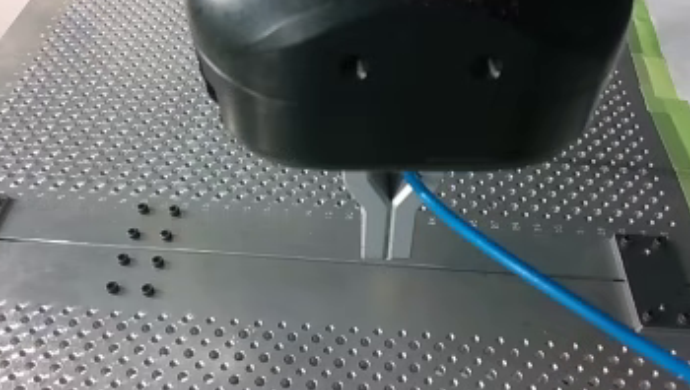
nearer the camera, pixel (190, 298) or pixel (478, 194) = Pixel (190, 298)
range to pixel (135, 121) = 26.1 in
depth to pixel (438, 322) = 19.7 in
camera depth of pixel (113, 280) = 20.5 in
